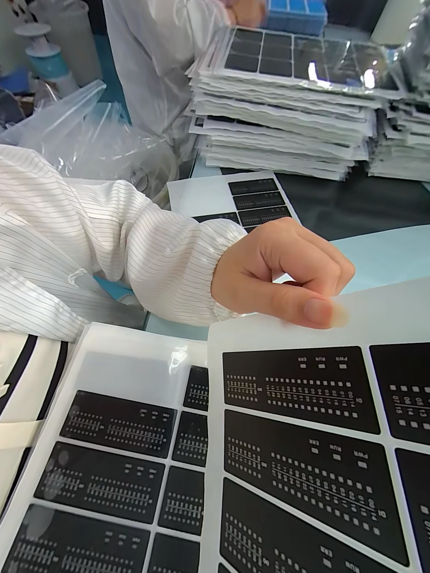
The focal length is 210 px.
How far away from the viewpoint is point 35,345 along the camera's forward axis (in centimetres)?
20.4

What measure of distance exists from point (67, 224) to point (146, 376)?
0.18 m

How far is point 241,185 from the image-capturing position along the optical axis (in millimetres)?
425

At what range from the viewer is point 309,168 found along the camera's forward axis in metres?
0.41

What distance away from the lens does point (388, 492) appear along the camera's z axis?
0.08 metres

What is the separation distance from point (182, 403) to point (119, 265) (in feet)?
0.67

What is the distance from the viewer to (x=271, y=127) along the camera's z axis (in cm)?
36.0

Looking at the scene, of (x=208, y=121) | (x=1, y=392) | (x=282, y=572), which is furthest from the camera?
(x=208, y=121)

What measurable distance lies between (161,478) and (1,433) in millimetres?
141

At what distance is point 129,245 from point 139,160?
610 millimetres

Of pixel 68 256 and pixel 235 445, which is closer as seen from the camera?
pixel 235 445

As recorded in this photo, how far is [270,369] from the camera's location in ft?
0.43

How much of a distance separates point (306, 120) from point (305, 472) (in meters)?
0.43

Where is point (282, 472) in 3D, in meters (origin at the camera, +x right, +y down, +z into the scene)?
(0.036, 0.100, 0.113)

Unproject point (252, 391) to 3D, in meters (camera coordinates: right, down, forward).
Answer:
(0.024, 0.070, 0.139)

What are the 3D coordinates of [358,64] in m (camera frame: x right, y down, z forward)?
(0.276, -0.428, 0.406)

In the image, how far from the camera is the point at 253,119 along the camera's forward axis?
35.7 cm

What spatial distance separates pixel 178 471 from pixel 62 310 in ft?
0.62

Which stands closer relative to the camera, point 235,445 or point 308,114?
point 235,445

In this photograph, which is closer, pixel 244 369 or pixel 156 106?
pixel 244 369

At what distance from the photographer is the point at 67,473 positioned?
16.7 centimetres

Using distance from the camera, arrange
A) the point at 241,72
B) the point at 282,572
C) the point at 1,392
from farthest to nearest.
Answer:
the point at 241,72
the point at 1,392
the point at 282,572

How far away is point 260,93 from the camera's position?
0.33 meters
